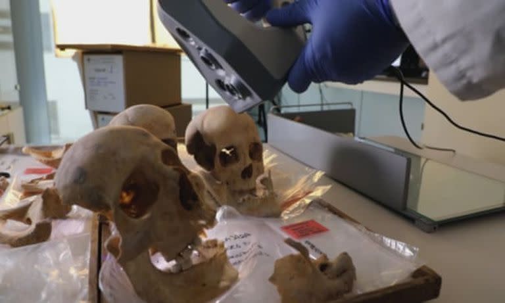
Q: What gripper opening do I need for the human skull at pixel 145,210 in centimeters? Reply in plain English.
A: I'd say 11.5 centimeters.
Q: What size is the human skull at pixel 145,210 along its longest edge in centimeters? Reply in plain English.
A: Looks like 21.0 centimeters.
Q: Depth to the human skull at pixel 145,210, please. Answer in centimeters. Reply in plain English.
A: I'd say 66.6 centimeters.
